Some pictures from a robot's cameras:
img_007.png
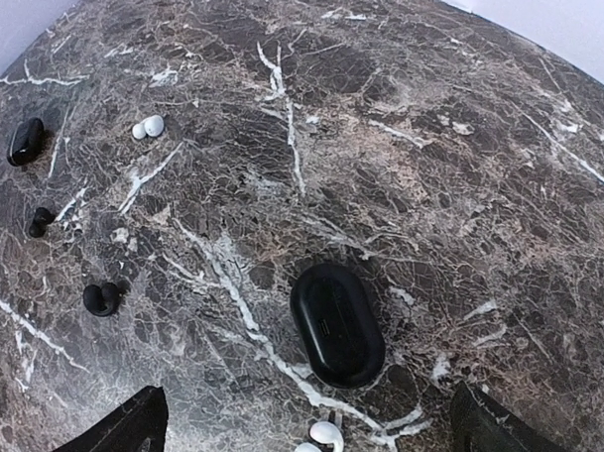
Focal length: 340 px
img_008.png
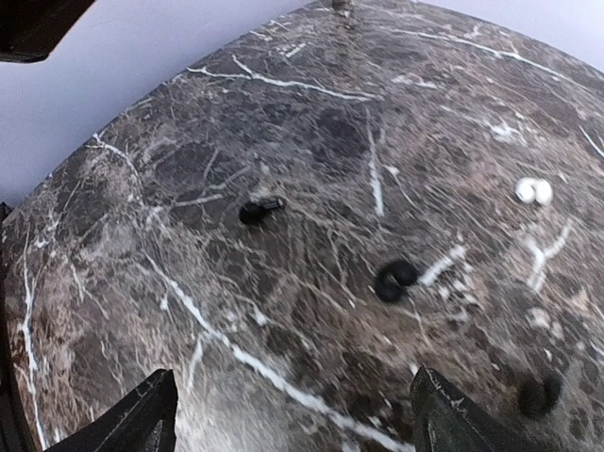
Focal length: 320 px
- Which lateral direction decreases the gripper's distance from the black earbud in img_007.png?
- Left.
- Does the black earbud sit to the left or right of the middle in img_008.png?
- Right.
